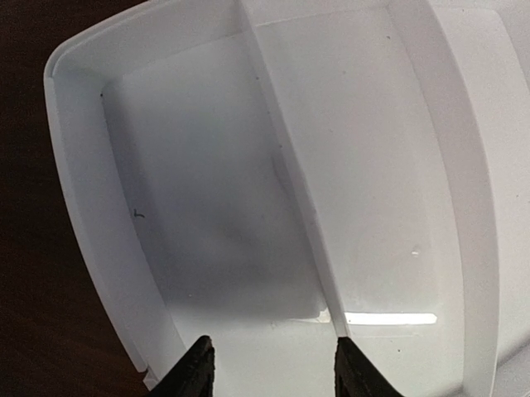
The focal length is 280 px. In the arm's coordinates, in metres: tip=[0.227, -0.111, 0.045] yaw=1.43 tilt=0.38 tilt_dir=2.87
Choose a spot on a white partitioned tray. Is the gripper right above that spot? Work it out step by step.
White partitioned tray: at (293, 175)
Where the gripper would land: (271, 313)
Gap right in the picture ≈ 0.009 m
Gap up in the picture ≈ 0.065 m
Picture right, in the arm's axes = (cos(yaw), sin(yaw)) = (cos(1.43), sin(1.43)) = (0.140, 0.990)
Picture up, in the arm's axes = (-sin(yaw), cos(yaw)) = (-0.990, 0.140)
Move = gap right · picture right + gap up · picture up = 0.009 · (0.140, 0.990) + 0.065 · (-0.990, 0.140) = (-0.063, 0.018) m
Target = tip + move = (0.227, -0.111) + (-0.063, 0.018) = (0.164, -0.093) m
Distance to move = √((-0.063)² + 0.018²) = 0.066 m
Lined up (within 0.02 m)? 0.066 ≥ 0.02, so no
